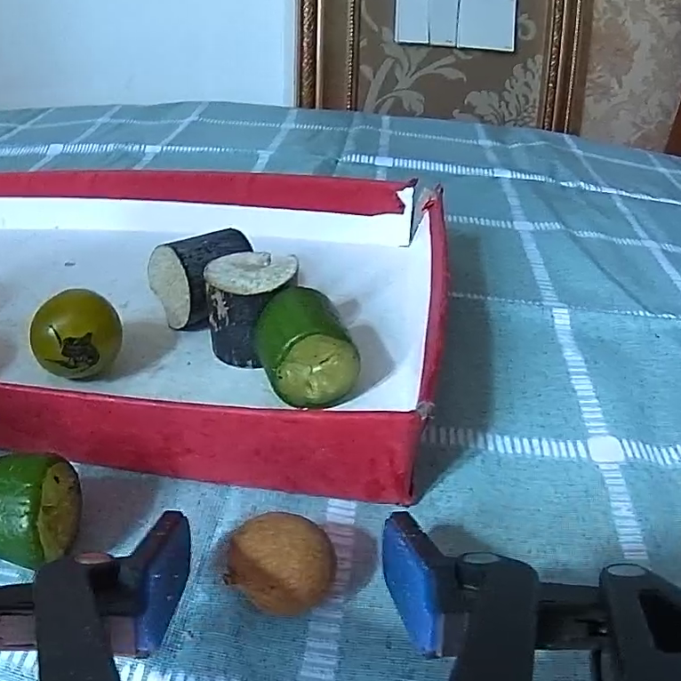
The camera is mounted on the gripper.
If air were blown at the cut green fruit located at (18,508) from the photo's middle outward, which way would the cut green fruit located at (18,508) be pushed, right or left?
left
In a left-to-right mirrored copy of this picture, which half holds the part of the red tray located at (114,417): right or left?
right
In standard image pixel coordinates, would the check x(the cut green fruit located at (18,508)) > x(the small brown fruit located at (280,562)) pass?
no
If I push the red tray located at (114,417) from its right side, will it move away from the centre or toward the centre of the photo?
away from the centre
